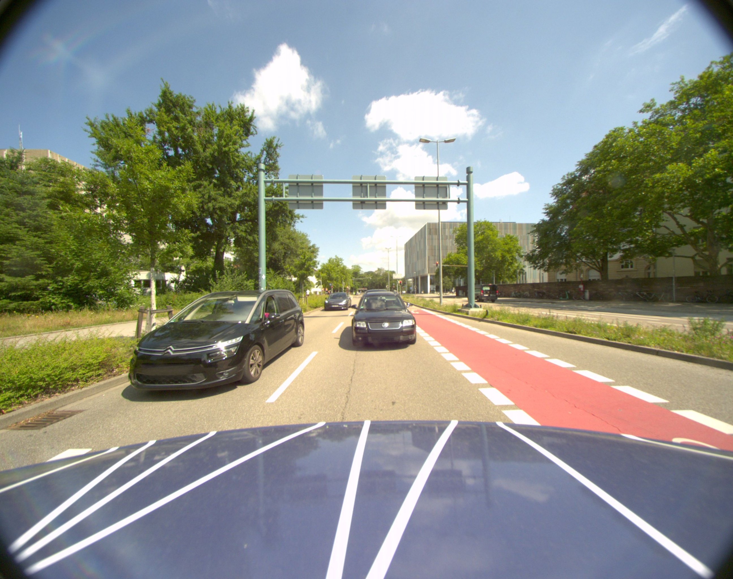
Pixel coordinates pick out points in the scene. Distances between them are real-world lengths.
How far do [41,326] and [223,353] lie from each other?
37.0ft

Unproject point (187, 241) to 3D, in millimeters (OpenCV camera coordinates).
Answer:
(-4846, -1367, 6899)

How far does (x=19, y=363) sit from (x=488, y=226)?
6061cm

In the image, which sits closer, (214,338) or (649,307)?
(214,338)

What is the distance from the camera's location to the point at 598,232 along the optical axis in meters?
25.1

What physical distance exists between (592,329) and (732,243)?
32.1 metres

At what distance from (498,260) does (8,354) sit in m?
63.3

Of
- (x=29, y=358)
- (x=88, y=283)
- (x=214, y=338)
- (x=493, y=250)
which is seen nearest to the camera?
(x=214, y=338)

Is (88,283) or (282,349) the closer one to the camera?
(282,349)

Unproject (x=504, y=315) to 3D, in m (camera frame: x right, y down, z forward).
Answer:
(5.83, 0.98, 11.01)

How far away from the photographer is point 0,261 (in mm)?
11185

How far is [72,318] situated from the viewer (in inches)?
427

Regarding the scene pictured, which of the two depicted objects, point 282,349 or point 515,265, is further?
point 515,265

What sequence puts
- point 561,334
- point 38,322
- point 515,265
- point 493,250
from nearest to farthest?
point 561,334 < point 38,322 < point 493,250 < point 515,265

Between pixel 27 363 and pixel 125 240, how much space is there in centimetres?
313

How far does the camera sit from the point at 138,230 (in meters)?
6.04

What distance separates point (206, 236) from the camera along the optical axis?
72.0ft

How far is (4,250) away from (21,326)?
4.71 metres

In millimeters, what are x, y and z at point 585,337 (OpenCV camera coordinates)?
(5972, 1240, 7077)

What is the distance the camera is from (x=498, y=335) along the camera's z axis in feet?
27.7

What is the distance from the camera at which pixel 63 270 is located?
12.3 meters

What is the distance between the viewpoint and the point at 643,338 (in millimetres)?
6625

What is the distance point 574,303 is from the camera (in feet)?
84.4
